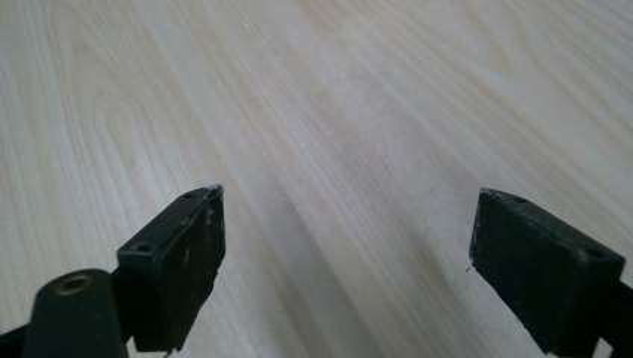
camera-to-pixel (33, 41) distance: 18.4 cm.
range delta pixel (359, 21) minus pixel (96, 257): 2.7 cm.
pixel (363, 190) / pixel (359, 21) distance: 8.9 cm.
